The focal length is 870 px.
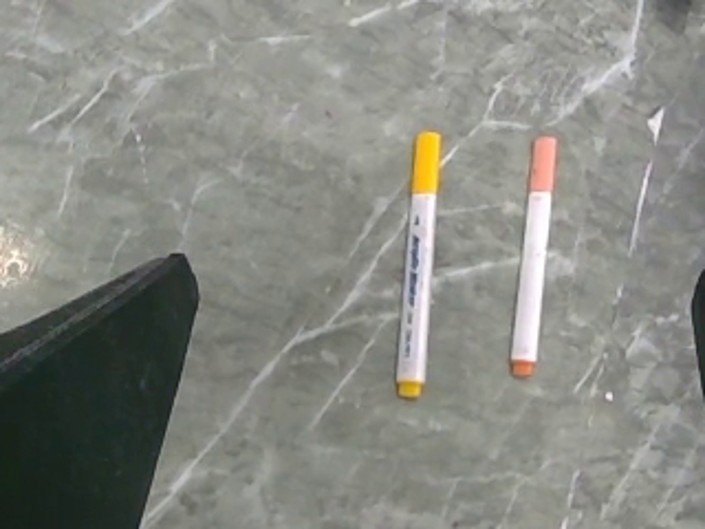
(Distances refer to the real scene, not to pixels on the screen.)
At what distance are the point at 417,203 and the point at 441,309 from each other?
0.051 metres

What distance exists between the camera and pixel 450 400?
40.3 cm

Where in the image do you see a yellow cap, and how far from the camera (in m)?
[426,162], 0.409 m

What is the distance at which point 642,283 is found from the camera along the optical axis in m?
0.463

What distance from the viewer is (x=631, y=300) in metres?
0.458

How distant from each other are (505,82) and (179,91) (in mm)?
169

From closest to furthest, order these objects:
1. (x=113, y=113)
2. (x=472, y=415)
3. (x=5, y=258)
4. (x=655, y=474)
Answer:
(x=5, y=258)
(x=113, y=113)
(x=472, y=415)
(x=655, y=474)

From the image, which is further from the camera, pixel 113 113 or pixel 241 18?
pixel 241 18

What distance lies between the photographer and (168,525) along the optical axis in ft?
1.138

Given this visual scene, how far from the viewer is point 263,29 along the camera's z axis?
0.387 meters

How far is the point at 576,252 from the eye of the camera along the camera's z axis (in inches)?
17.55

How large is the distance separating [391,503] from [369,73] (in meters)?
0.195

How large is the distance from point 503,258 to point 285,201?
11.5 cm

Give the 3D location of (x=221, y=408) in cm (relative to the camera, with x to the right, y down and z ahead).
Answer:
(-5.1, 5.7, 36.0)

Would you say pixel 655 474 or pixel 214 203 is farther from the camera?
pixel 655 474

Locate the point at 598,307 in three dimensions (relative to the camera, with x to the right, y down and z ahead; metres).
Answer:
(0.130, 0.023, 0.448)

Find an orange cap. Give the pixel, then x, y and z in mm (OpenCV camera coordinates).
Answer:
[540,166], at (98, -50, 437)

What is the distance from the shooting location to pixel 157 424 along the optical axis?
143mm

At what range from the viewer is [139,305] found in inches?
5.19
